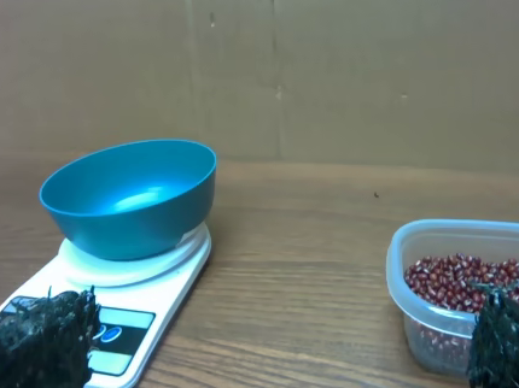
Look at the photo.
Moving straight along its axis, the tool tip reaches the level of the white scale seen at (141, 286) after 20.2 centimeters.
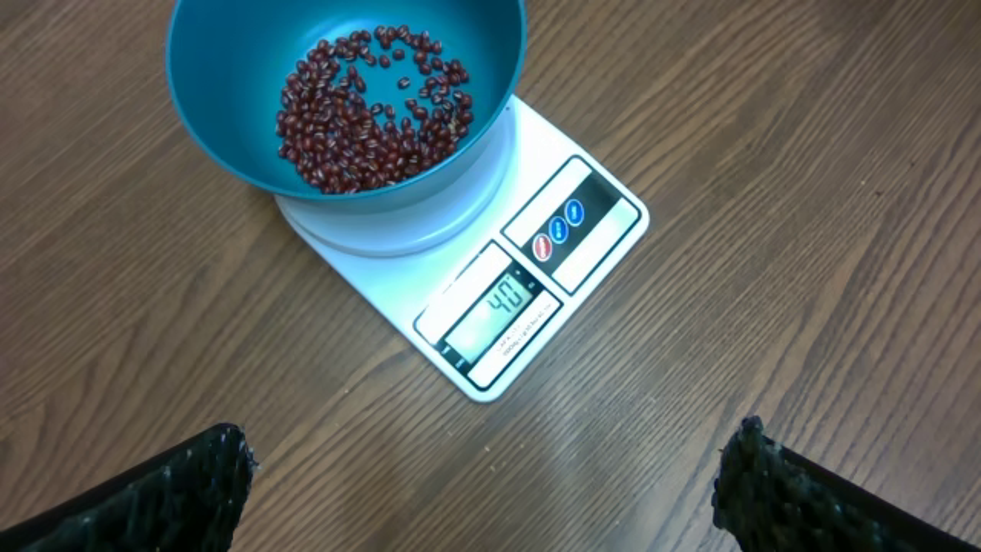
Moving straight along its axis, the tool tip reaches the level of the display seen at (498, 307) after 17.3 centimeters.
